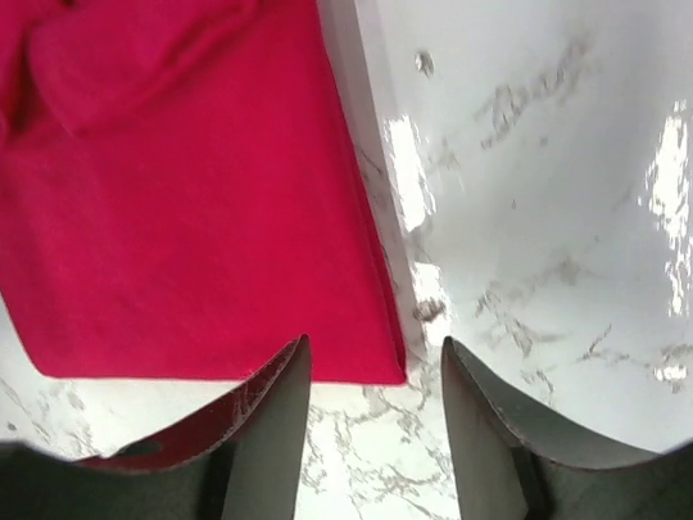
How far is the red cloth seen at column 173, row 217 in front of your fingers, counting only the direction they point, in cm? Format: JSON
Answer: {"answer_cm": 6.8}
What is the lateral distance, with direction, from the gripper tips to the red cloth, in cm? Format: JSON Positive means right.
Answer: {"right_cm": -8.0}
